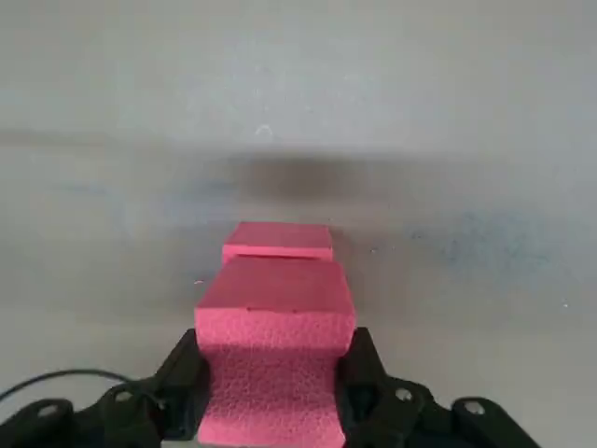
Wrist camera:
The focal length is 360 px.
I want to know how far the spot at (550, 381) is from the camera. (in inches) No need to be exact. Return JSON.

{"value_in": 11}

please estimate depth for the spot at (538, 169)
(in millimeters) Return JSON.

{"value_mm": 245}

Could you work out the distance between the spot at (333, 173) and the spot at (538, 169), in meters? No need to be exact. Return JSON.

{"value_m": 0.14}

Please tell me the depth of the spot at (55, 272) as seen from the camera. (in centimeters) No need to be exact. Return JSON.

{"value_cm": 26}

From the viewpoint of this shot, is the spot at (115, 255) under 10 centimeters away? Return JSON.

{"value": false}

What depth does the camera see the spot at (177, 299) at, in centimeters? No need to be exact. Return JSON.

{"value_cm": 27}

